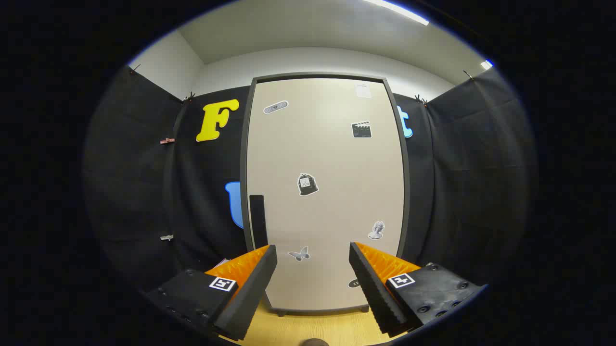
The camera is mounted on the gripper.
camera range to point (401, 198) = 31.2 centimetres
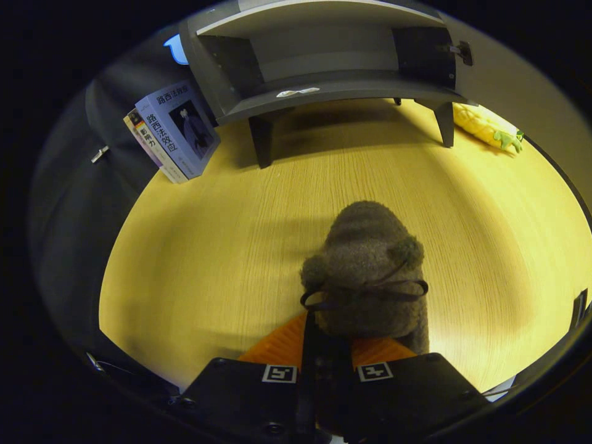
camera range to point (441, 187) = 22.4 centimetres
